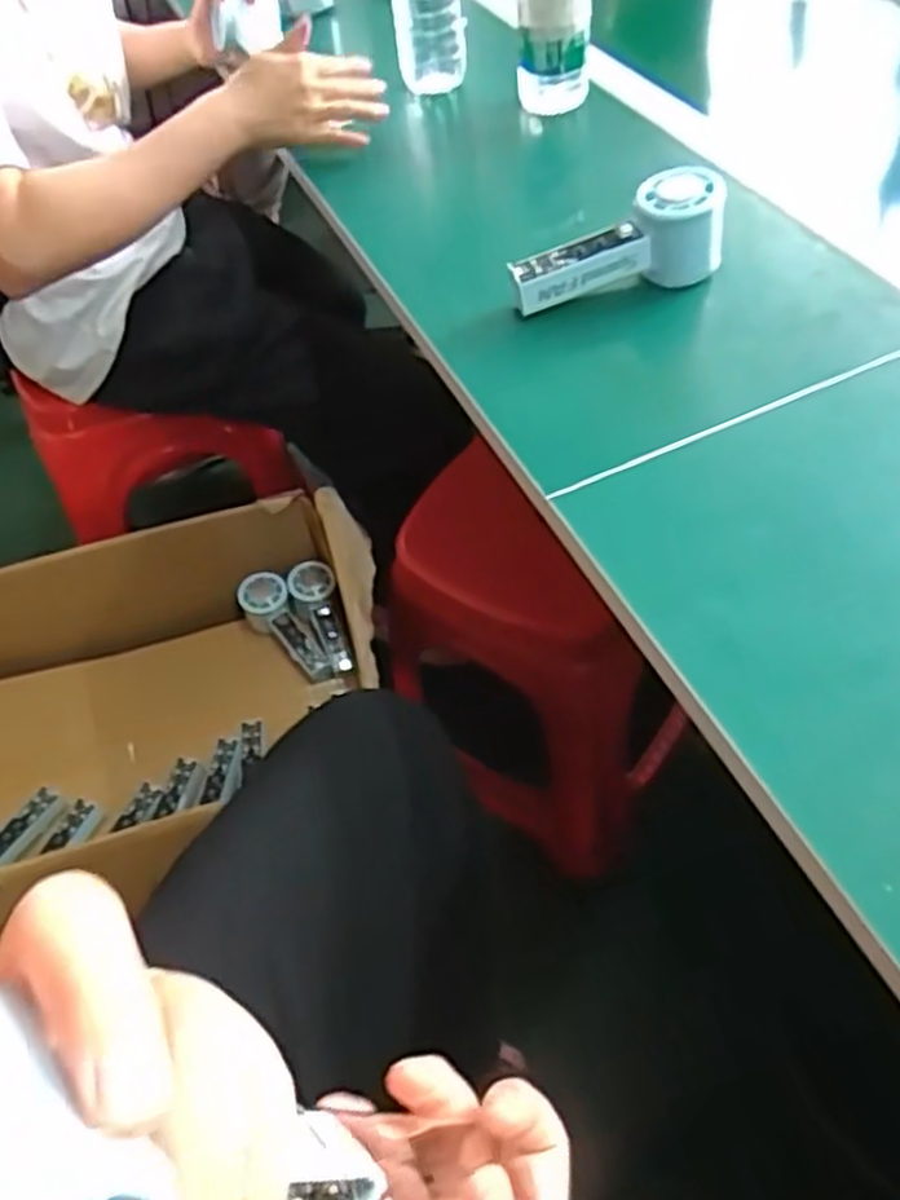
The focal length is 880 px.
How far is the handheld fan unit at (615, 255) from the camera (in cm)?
61.6
